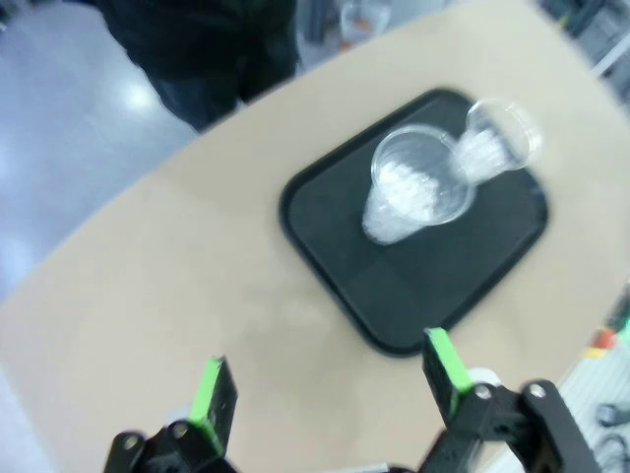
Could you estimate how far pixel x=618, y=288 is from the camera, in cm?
It's 44.7 centimeters away.

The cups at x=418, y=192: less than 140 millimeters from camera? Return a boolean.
false

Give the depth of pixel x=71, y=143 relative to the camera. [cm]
Somewhere near 140.1 centimeters.

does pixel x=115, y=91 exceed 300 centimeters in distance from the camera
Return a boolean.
false

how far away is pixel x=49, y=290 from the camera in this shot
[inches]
Roughly 15.6 inches.

